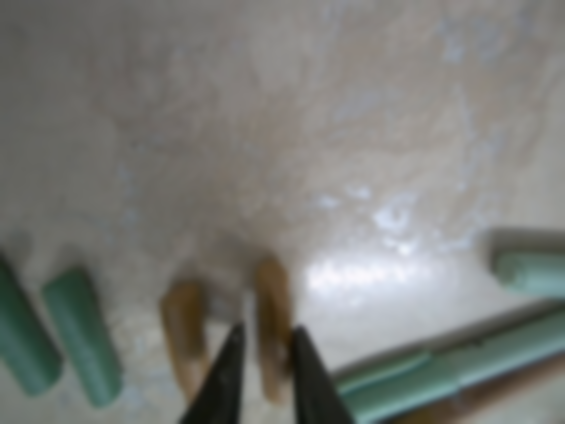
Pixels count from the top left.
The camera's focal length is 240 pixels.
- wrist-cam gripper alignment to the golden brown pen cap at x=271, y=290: right 0.1 inches, then up 0.9 inches
